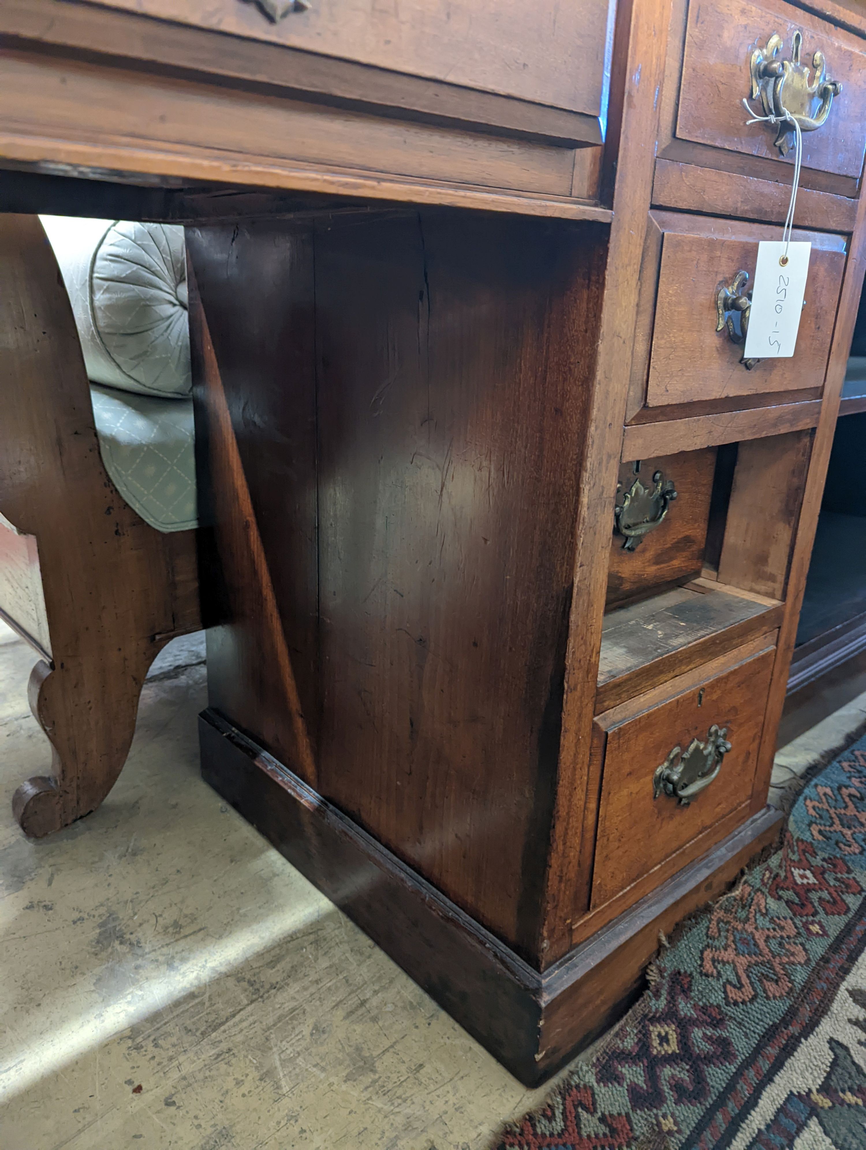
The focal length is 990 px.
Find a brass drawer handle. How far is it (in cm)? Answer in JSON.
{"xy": [790, 87], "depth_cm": 70.3}
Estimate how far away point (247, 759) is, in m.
1.079
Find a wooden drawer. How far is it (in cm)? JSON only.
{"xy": [651, 745], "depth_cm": 81.7}
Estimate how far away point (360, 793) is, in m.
0.936
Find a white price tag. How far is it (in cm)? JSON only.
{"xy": [776, 299], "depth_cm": 75.9}
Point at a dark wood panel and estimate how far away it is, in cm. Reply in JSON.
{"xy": [447, 542], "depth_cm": 78.2}
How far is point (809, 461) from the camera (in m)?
0.899
